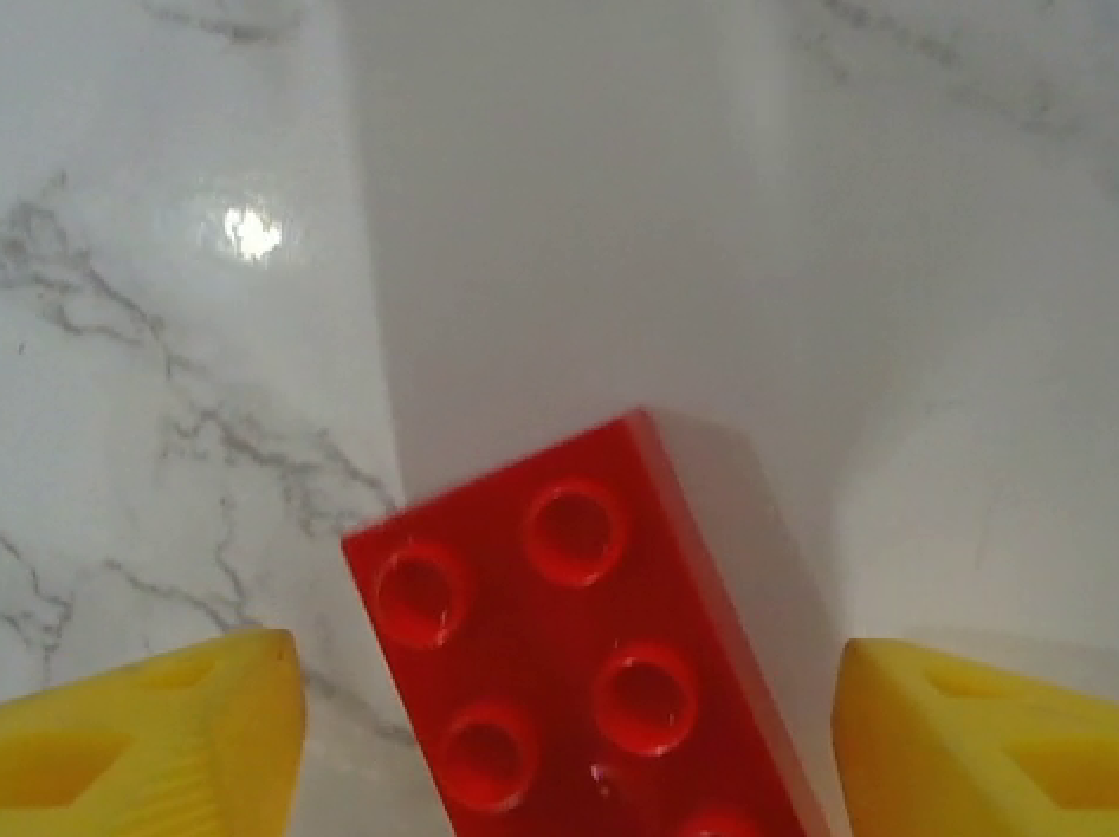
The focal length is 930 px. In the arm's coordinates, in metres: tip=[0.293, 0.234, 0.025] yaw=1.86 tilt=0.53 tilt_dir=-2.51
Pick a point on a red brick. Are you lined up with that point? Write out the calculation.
Red brick: pixel (578, 708)
Spot straight below the gripper: (570, 683)
Error right in the picture ≈ 0.002 m
Error up in the picture ≈ 0.000 m
Picture right, in the arm's axes = (cos(yaw), sin(yaw)) = (cos(1.86), sin(1.86)) = (-0.285, 0.958)
Picture up, in the arm's axes = (-sin(yaw), cos(yaw)) = (-0.958, -0.285)
Move = error right × picture right + error up × picture up = 0.002 × (-0.285, 0.958) + 0.000 × (-0.958, -0.285) = (-0.001, 0.002) m
New position = tip + move = (0.293, 0.234) + (-0.001, 0.002) = (0.292, 0.236) m
Distance to move = √((-0.001)² + 0.002²) = 0.002 m
Lined up (within 0.02 m)? 0.002 < 0.02, so yes
